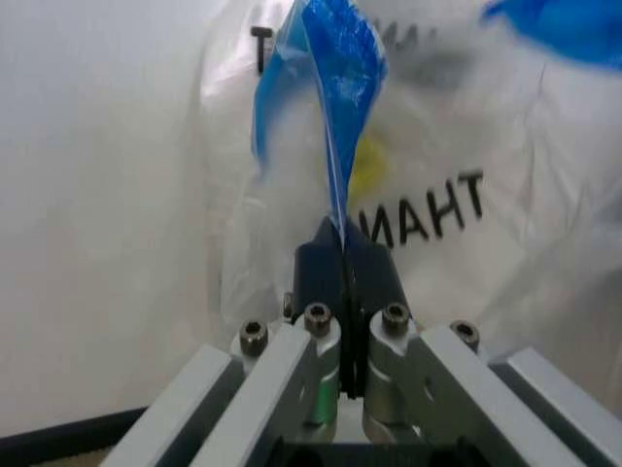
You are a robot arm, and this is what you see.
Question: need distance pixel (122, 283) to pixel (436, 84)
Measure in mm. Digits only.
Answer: 390

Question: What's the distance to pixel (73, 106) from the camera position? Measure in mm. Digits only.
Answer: 276

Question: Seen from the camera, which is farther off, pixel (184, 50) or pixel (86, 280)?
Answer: pixel (86, 280)

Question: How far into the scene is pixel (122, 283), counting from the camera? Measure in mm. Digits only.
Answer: 366

